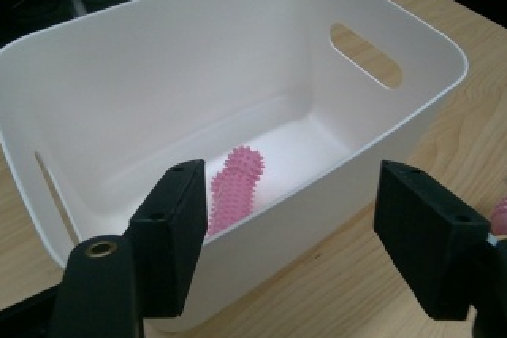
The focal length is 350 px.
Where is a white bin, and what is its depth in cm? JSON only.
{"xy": [200, 70], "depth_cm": 31.4}
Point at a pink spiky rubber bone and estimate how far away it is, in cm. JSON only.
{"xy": [233, 181], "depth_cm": 26.6}
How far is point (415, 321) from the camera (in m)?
0.27
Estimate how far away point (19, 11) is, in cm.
163.2
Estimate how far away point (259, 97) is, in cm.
37.4
